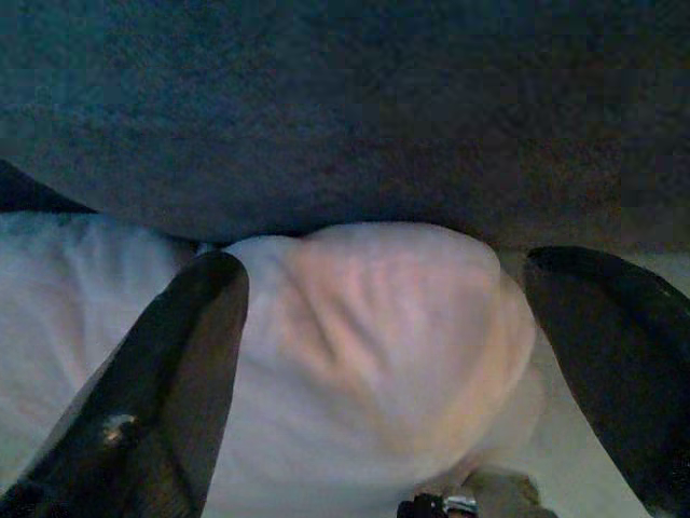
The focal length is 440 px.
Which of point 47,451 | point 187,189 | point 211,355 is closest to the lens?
point 47,451

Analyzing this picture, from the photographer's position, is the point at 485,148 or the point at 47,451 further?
the point at 485,148

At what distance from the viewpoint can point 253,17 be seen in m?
0.072

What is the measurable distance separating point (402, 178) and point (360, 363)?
65 mm

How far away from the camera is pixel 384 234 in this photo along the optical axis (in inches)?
5.44

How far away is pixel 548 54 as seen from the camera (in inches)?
2.77

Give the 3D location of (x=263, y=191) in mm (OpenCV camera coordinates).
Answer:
(-23, -18, 121)

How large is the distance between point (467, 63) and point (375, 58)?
1.6cm

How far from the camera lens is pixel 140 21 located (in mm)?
76

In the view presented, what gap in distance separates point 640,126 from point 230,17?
7.9 cm

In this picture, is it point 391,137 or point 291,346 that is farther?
point 291,346

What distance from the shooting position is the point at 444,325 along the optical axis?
0.451 feet

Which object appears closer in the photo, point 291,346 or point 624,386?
point 624,386

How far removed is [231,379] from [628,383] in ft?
0.235

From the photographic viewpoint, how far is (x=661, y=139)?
87 millimetres

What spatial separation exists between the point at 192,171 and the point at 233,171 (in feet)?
0.037

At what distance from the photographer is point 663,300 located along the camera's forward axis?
6.9cm

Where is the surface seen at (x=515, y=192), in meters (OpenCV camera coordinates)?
(0.043, -0.016, 0.111)

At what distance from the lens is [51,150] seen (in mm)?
109

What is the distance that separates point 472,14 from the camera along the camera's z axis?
0.066 metres

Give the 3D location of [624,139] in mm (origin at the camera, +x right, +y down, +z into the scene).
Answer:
(57, -24, 88)

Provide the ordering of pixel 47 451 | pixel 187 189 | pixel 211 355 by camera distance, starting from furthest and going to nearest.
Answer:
pixel 187 189 → pixel 211 355 → pixel 47 451

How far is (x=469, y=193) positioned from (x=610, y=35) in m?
0.051
